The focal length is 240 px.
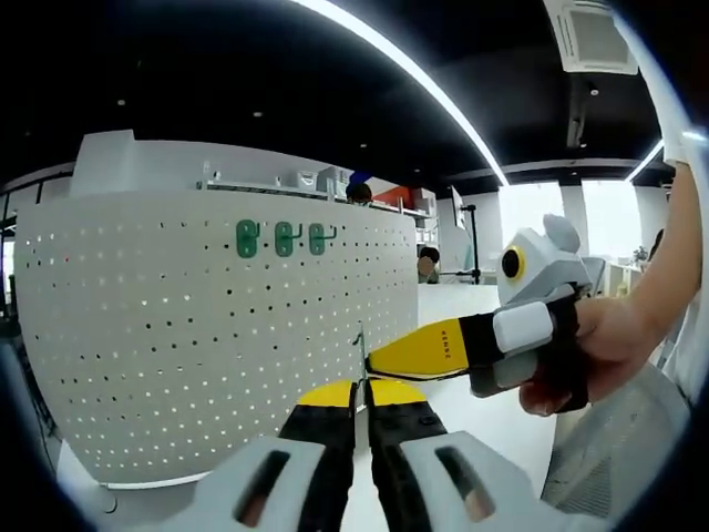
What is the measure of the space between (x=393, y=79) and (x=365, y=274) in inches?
101.00

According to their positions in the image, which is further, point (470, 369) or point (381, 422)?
point (470, 369)

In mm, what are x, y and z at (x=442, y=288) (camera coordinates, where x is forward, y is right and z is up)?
(1800, 682, -143)

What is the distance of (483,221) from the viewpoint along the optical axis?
199.77 inches

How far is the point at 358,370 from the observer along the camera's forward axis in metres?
0.39

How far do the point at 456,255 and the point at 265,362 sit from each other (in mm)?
5411

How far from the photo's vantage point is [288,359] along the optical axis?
0.29 meters

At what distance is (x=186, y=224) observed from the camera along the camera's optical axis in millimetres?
198

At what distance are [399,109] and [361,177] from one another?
1728mm

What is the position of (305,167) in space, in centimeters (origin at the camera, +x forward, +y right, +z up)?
(310.1, -75.8, 148.5)

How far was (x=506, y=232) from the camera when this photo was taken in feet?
15.64

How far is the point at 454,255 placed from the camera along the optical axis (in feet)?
16.77

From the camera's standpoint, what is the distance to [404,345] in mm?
107

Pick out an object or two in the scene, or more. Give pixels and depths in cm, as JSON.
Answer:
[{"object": "white pegboard", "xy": [211, 333], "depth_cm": 21.9}]

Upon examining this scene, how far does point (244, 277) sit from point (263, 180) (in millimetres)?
2871

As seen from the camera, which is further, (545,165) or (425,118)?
(545,165)

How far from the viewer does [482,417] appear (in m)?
0.32

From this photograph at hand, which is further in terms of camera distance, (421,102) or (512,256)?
(421,102)
